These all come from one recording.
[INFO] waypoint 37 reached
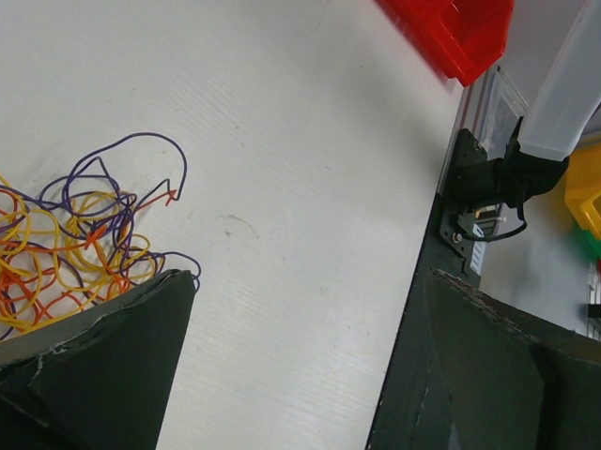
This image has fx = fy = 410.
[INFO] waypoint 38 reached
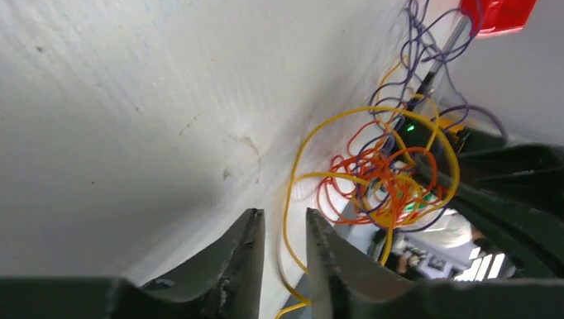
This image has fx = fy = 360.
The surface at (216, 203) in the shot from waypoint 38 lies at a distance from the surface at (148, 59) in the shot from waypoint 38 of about 3.1 in.
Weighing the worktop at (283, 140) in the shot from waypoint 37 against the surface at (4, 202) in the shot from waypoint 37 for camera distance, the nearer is the surface at (4, 202) in the shot from waypoint 37.
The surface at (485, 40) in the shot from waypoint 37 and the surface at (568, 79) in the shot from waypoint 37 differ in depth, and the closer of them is the surface at (568, 79) in the shot from waypoint 37.
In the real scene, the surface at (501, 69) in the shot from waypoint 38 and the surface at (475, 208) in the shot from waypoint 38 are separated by 22.7 in, point to point.
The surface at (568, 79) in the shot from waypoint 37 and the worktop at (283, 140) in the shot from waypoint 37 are 10.9 in apart.
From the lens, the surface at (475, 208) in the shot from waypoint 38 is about 8.4 in away.
